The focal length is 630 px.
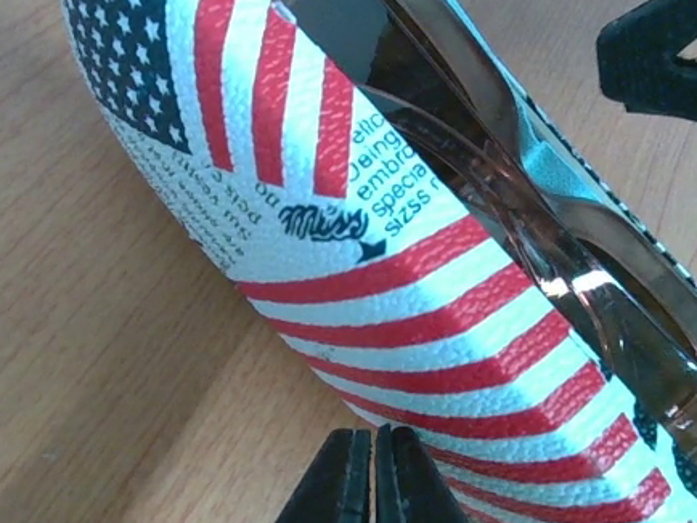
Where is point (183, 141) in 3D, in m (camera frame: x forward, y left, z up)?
(0.084, 0.022, 0.016)

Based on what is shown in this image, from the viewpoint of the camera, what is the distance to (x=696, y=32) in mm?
123

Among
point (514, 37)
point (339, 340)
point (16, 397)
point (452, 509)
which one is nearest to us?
point (452, 509)

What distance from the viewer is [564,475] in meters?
0.078

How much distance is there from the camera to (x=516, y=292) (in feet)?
0.249

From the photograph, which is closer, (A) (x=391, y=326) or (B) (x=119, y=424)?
(A) (x=391, y=326)

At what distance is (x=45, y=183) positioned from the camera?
0.404 feet

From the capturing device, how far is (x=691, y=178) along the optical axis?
0.648 ft

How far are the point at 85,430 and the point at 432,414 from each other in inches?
2.68

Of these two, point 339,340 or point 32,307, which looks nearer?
point 339,340

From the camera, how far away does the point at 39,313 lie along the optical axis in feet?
0.387

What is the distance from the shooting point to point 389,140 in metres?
0.075

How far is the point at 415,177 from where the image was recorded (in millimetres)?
75

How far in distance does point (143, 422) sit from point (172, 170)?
0.178 feet

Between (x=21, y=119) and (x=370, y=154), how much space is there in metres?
0.085

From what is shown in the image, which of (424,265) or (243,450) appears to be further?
(243,450)

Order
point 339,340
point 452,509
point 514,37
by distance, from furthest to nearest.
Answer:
1. point 514,37
2. point 339,340
3. point 452,509

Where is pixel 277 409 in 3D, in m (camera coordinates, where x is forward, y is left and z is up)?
(0.131, 0.015, -0.031)

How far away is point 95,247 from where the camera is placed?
0.407 ft

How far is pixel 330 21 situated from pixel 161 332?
69 millimetres

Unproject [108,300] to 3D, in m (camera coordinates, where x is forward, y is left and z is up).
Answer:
(0.123, 0.047, -0.008)

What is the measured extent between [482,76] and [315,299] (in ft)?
0.235

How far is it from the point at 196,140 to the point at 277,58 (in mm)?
16
